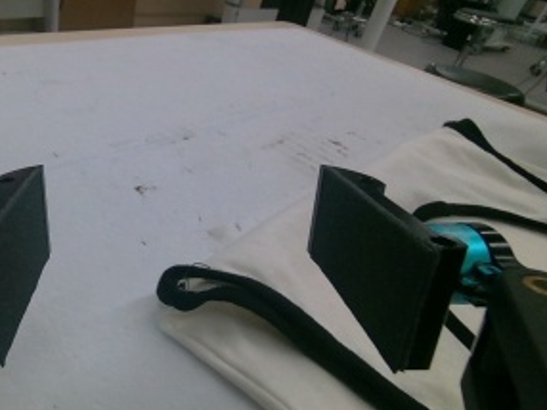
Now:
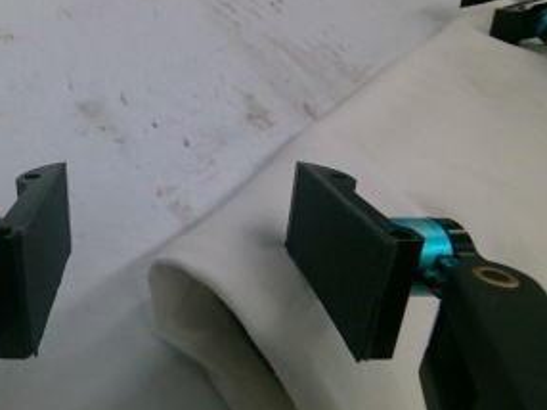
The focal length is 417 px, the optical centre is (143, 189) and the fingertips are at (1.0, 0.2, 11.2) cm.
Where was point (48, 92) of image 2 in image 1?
[186, 224]
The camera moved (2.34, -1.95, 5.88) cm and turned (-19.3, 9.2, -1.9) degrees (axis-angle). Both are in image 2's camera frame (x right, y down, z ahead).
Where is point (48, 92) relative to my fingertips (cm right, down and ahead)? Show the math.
Same point in image 1: (186, 224)
Lens distortion: small
With the camera's turn undone = (186, 224) rotated by (19.3, -9.2, 1.9) degrees = (120, 81)
Disparity in x = 120 − 48 = 72 px
Pixels from centre = 120 − 143 = -23 px
Depth = (focal length × move right − pixels from centre × move ahead) / disparity = (417 × 2.34 − (-23) × 5.88) / 72 = (975.78 − (-135.24)) / 72 = 1111.02 / 72 = 15.4 cm
Right of the camera = (x − centre x) × depth / focal length = (48 − 143) × 15.4 / 417 = -3.5 cm
Down from the camera = (y − centre y) × depth / focal length = (92 − 189) × 15.4 / 417 = -3.6 cm
Offset = (right, down, depth) − fingertips = (-3.5, -3.6, 15.4) − (1.0, 0.2, 11.2) = (-4.5, -3.8, 4.2) cm
If I closed now, would that point be between the fingertips? no
